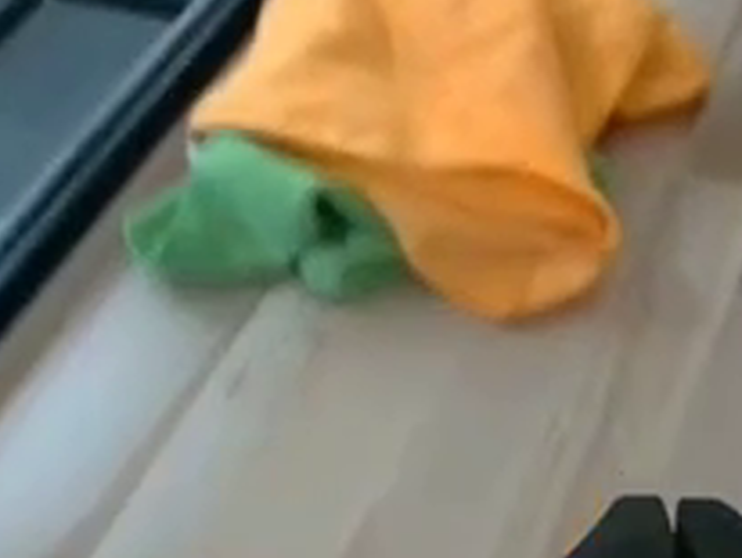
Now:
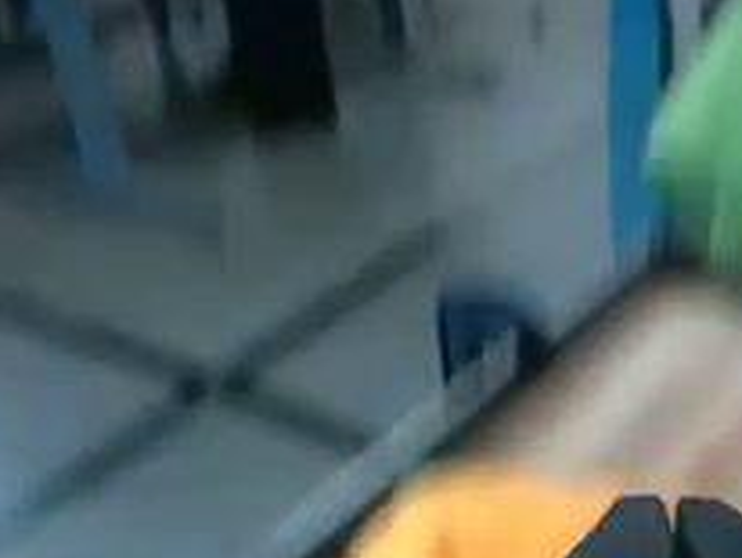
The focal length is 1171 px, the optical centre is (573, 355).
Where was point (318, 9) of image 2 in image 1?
out of view
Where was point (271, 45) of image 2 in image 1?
out of view
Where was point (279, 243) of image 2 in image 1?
out of view
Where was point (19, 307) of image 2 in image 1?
out of view
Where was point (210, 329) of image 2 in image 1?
out of view
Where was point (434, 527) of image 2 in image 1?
out of view
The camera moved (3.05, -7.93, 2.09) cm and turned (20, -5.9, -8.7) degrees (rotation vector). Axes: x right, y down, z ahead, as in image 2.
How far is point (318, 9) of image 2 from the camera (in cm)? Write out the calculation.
Same point in image 1: out of view, so can't triangulate
Depth by eye: about 351.7 cm
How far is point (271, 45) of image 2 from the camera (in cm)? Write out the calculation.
Same point in image 1: out of view, so can't triangulate
Depth by eye: about 353.2 cm
